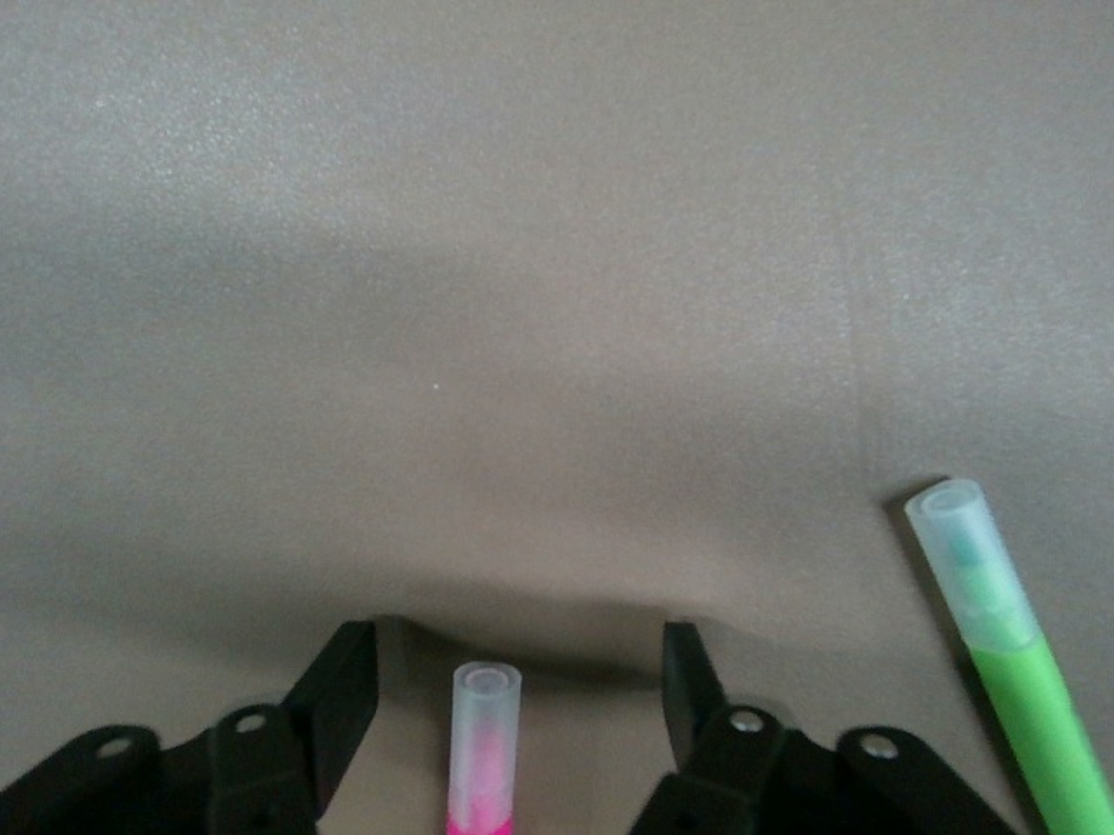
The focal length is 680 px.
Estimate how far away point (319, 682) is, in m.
0.127
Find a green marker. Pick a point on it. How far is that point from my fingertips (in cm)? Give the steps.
Where the fingertips would meet: at (519, 679), depth ≈ 16.4 cm
Green marker: at (1019, 670), depth ≈ 14.8 cm
Ahead = object depth − fingertip depth = 14.8 − 16.4 = -1.6 cm
Right of the fingertips ≈ 11.1 cm
Down from the fingertips ≈ -0.8 cm
Total distance = √(ahead² + right² + down²) = √((-1.6)² + 11.1² + (-0.8)²) = 11.2 cm
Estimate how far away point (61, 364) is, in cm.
14.9
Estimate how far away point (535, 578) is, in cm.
15.6
